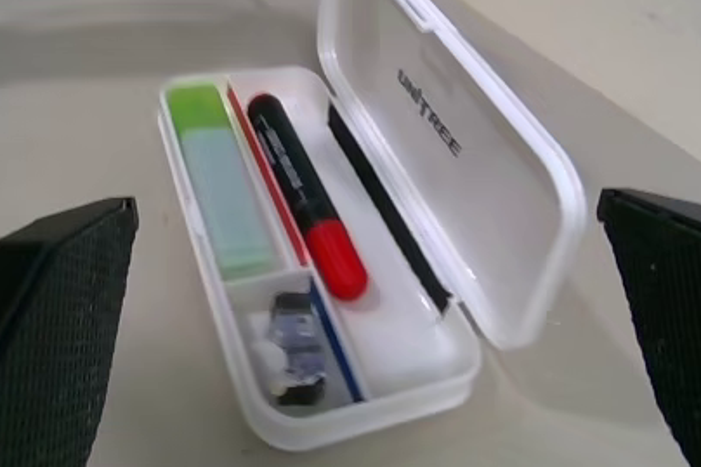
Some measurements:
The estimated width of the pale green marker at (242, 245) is 25mm.
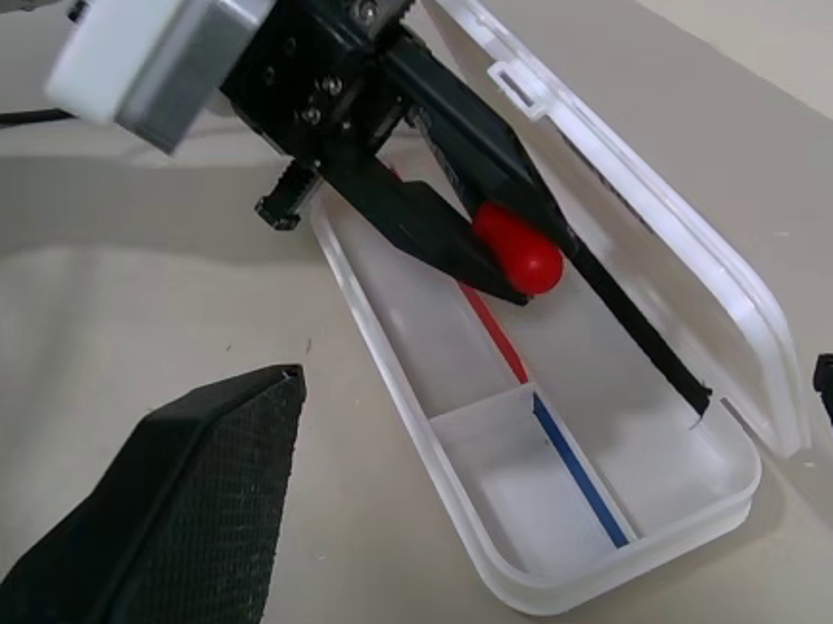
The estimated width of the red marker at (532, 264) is 14mm.
